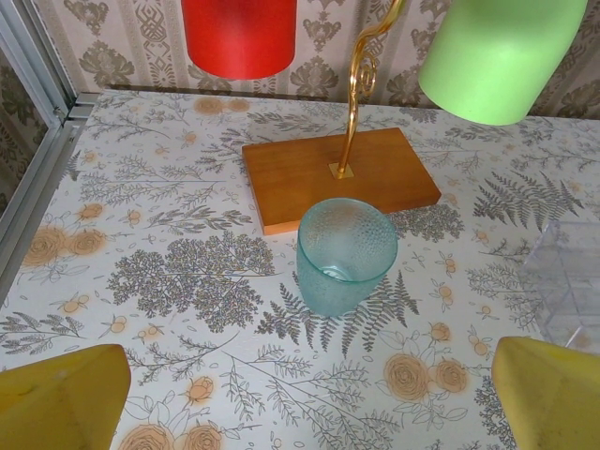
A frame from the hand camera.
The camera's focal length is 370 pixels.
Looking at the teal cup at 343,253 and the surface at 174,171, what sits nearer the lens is the teal cup at 343,253.
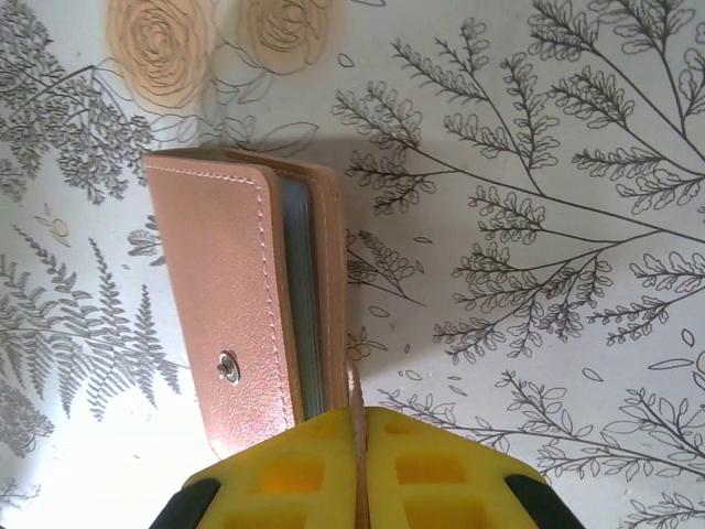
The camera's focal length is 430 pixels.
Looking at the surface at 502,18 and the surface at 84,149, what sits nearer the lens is the surface at 502,18.
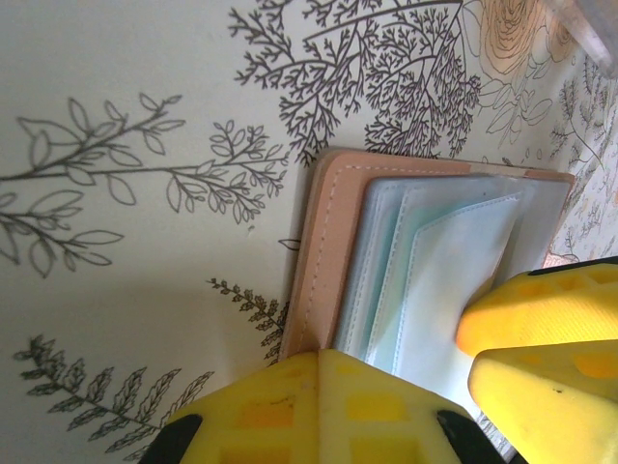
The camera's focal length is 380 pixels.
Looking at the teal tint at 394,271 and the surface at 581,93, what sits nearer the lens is the teal tint at 394,271.
